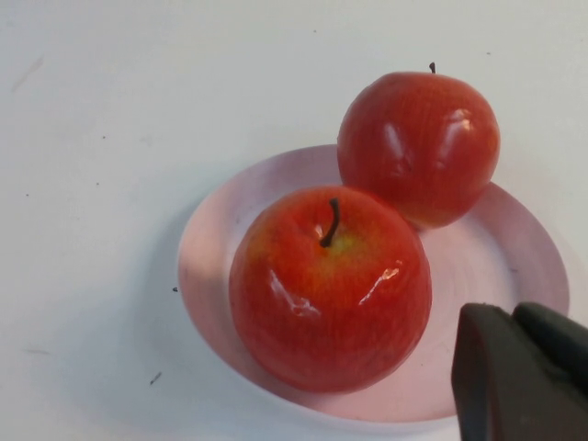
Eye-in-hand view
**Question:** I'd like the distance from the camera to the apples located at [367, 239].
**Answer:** 197 mm from the camera.

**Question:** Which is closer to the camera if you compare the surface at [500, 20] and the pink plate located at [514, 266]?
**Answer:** The pink plate located at [514, 266], by the look of it.

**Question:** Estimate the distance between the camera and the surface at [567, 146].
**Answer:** It's roughly 367 mm from the lens.

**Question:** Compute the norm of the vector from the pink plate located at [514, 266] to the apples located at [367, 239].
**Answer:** Just about 123 mm.

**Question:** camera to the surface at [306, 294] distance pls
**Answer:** The depth is 188 mm.

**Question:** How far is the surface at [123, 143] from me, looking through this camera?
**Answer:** About 377 mm from the camera.

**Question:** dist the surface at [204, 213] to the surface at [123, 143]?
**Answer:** Best guess: 118 mm.

